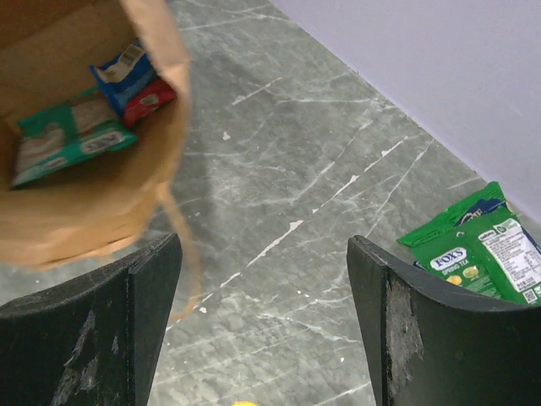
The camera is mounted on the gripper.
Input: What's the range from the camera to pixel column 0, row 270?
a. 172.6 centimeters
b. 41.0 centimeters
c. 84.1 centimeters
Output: b.
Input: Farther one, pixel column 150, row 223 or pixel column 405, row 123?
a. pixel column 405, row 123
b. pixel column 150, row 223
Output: a.
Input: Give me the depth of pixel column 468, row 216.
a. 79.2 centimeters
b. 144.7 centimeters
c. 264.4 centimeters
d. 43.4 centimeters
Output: d.
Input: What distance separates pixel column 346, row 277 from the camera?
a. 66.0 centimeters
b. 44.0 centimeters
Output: b.
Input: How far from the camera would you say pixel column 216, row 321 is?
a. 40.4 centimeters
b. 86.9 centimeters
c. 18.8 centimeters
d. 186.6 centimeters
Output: a.
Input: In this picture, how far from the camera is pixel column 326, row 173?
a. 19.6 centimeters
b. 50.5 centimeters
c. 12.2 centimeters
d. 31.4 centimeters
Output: b.
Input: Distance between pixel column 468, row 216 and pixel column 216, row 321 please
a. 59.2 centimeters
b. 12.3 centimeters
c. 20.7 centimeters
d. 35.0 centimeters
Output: d.
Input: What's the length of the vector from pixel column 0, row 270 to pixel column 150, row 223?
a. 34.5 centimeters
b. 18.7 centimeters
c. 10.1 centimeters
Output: b.
